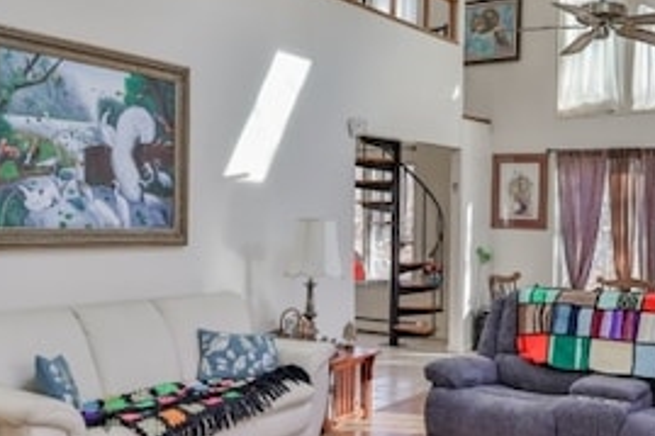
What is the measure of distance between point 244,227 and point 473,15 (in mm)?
4826

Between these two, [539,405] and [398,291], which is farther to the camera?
[398,291]

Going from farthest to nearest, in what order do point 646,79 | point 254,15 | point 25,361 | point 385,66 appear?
point 646,79 > point 385,66 > point 254,15 > point 25,361

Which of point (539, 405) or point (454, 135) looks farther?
point (454, 135)

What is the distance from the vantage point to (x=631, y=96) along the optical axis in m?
8.01

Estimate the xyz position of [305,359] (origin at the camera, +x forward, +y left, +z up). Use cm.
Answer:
(470, 12, -82)

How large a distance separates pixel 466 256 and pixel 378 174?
138 cm

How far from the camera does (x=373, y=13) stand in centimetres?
649

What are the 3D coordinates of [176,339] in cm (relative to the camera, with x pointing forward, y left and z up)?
(449, 82, -67)

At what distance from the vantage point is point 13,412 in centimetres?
325

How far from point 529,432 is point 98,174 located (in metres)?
2.61

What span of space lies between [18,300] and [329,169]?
2.64m

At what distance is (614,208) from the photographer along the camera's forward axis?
8001mm

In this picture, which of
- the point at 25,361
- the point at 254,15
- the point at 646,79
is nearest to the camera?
the point at 25,361

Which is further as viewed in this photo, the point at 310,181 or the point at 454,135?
the point at 454,135

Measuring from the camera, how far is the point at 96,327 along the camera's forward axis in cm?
415

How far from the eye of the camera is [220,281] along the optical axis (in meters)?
5.27

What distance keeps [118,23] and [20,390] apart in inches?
81.5

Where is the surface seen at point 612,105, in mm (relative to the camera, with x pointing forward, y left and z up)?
(8107, -2865, 1123)

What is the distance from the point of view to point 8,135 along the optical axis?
4040 mm

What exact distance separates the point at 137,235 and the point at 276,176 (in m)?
1.27

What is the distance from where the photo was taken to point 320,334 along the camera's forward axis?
6080mm

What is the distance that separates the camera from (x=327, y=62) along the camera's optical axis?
19.8 feet
